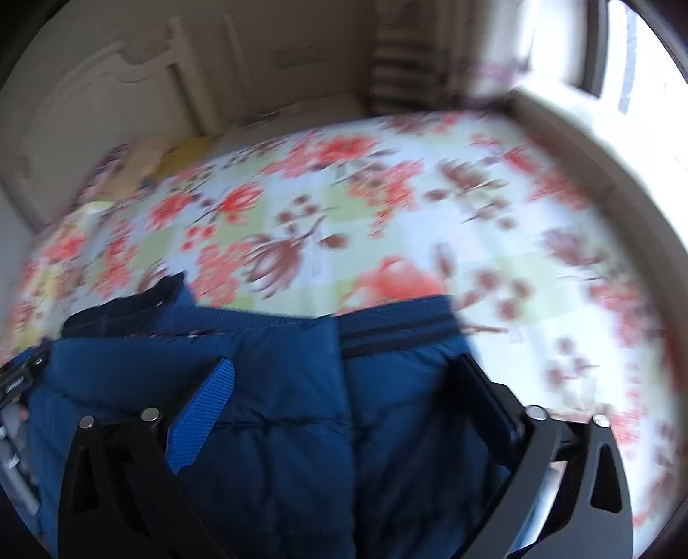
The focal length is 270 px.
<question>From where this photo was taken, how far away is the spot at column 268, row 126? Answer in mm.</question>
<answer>739 mm</answer>
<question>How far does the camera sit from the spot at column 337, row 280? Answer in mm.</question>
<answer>180 mm</answer>
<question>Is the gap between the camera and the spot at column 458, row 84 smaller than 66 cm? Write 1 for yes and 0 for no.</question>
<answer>1</answer>
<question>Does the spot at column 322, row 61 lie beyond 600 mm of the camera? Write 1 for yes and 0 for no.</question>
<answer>1</answer>
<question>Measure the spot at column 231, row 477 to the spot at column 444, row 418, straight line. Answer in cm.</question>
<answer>10.1 cm</answer>
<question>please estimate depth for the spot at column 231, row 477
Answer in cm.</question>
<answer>8.8 cm</answer>
